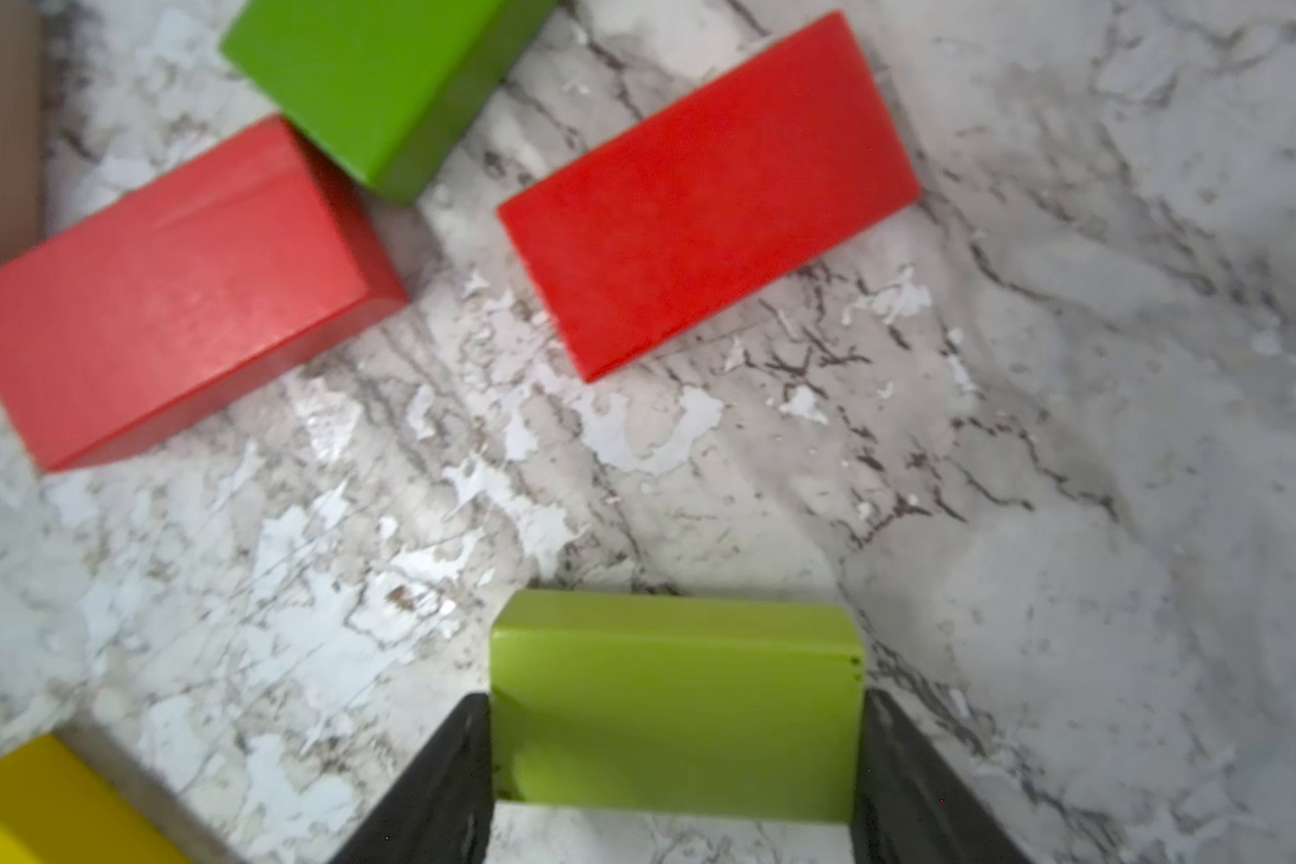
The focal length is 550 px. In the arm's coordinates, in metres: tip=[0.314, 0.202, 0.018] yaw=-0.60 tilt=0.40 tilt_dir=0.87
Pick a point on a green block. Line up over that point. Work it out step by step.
Green block: at (665, 703)
Where the gripper would land: (664, 729)
Offset right in the image: about -0.001 m
Offset up in the image: about 0.008 m
Image right, in the arm's axes = (cos(yaw), sin(yaw)) = (cos(-0.60), sin(-0.60)) = (0.825, -0.565)
Image up, in the arm's axes = (-sin(yaw), cos(yaw)) = (0.565, 0.825)
Move = offset right * image right + offset up * image up = -0.001 * (0.825, -0.565) + 0.008 * (0.565, 0.825) = (0.004, 0.007) m
Target = tip + move = (0.314, 0.202) + (0.004, 0.007) = (0.318, 0.209) m
Length of the move = sqrt(0.004^2 + 0.007^2) = 0.008 m
Lined up already (within 0.02 m)? 0.008 < 0.02, so yes
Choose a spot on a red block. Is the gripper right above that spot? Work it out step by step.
Red block: at (762, 168)
Where the gripper would land: (664, 729)
Offset right in the image: about 0.014 m
Offset up in the image: about 0.088 m
Image right, in the arm's axes = (cos(yaw), sin(yaw)) = (cos(-0.60), sin(-0.60)) = (0.825, -0.565)
Image up, in the arm's axes = (-sin(yaw), cos(yaw)) = (0.565, 0.825)
Move = offset right * image right + offset up * image up = 0.014 * (0.825, -0.565) + 0.088 * (0.565, 0.825) = (0.061, 0.065) m
Target = tip + move = (0.314, 0.202) + (0.061, 0.065) = (0.375, 0.267) m
Length of the move = sqrt(0.061^2 + 0.065^2) = 0.089 m
Lined up (within 0.02 m)? 0.089 >= 0.02, so no
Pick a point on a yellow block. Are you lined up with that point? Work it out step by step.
Yellow block: at (35, 839)
Where the gripper would land: (664, 729)
Offset right in the image: about -0.110 m
Offset up in the image: about -0.020 m
Image right, in the arm's axes = (cos(yaw), sin(yaw)) = (cos(-0.60), sin(-0.60)) = (0.825, -0.565)
Image up, in the arm's axes = (-sin(yaw), cos(yaw)) = (0.565, 0.825)
Move = offset right * image right + offset up * image up = -0.110 * (0.825, -0.565) + (-0.020) * (0.565, 0.825) = (-0.102, 0.046) m
Target = tip + move = (0.314, 0.202) + (-0.102, 0.046) = (0.212, 0.248) m
Length of the move = sqrt((-0.102)^2 + 0.046^2) = 0.112 m
Lined up (within 0.02 m)? 0.112 >= 0.02, so no
